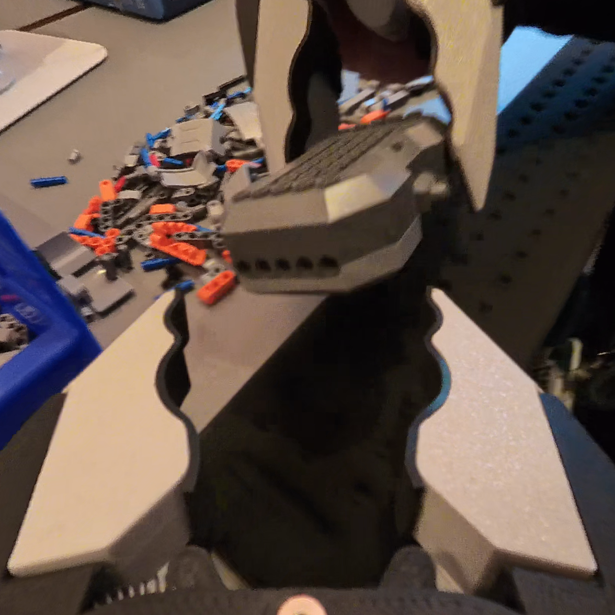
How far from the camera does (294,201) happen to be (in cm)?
12.2

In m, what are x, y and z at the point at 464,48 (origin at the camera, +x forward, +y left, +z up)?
(0.152, -0.054, 0.089)

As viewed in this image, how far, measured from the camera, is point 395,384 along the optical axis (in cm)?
18.2

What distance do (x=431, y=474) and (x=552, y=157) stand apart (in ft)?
0.92

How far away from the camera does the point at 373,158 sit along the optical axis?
5.36 inches

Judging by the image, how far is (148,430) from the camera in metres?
0.08

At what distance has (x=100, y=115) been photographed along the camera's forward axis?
14.69 inches

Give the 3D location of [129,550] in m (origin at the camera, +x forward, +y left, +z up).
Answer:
(0.060, 0.026, -0.036)

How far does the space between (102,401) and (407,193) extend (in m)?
0.10

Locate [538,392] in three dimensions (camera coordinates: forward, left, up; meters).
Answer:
(0.088, -0.049, -0.018)

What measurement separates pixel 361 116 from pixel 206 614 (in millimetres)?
367

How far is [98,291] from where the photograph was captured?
0.804 ft

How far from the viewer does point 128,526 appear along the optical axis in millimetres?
61

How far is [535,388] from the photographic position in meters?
0.09

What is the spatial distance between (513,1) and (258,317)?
220 mm

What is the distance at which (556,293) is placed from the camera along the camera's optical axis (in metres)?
0.21
